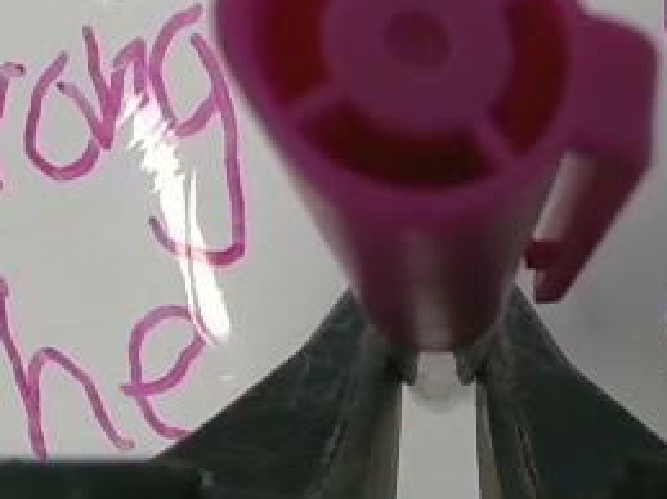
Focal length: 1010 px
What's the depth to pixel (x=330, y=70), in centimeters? 5.8 cm.
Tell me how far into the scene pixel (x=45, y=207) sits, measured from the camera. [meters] 0.206 m.
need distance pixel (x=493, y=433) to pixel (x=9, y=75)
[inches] 5.6 in.
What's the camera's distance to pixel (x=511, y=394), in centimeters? 9.7 cm.
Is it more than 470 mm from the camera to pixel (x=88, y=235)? No.
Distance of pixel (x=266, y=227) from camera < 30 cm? Yes.
